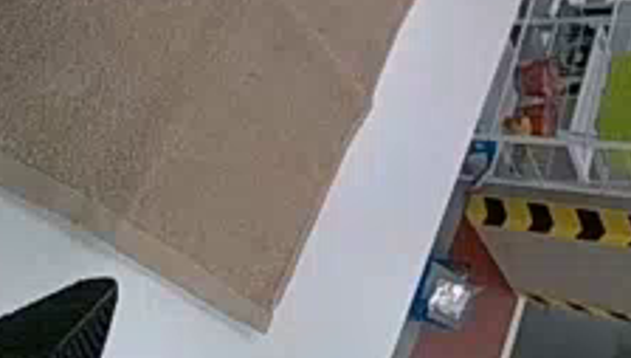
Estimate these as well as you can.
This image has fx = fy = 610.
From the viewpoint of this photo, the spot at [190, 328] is 403mm away.
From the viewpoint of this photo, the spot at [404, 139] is 576mm away.
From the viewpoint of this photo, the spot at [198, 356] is 411mm away.
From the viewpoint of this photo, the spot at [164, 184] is 375mm away.
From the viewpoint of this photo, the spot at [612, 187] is 1731mm away.
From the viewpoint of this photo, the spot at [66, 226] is 332mm away.
